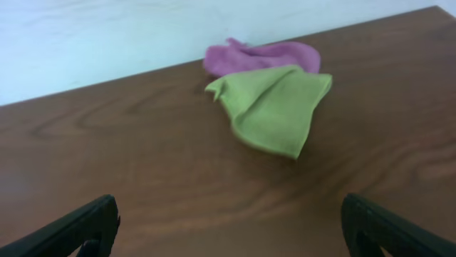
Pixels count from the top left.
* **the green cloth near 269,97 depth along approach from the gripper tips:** 28 cm
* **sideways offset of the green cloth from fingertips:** right: 7 cm
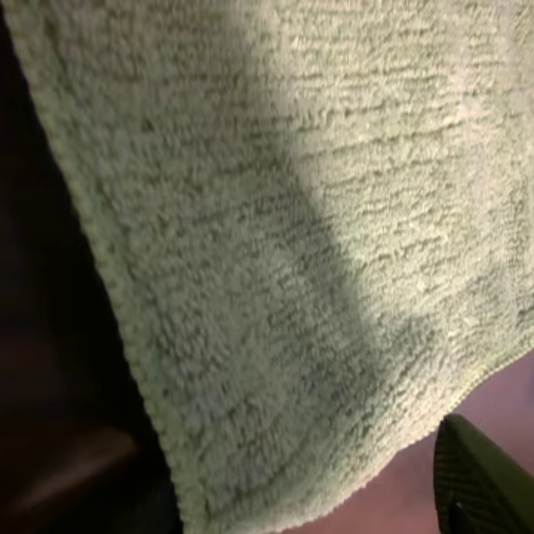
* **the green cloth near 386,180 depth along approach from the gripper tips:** 4 cm
